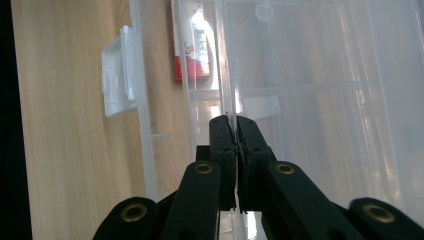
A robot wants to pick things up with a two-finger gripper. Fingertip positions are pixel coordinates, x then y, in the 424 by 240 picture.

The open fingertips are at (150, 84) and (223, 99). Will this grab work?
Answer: No

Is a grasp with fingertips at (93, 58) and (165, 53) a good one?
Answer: Yes

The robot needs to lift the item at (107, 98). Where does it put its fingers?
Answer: [[99, 61], [163, 81]]

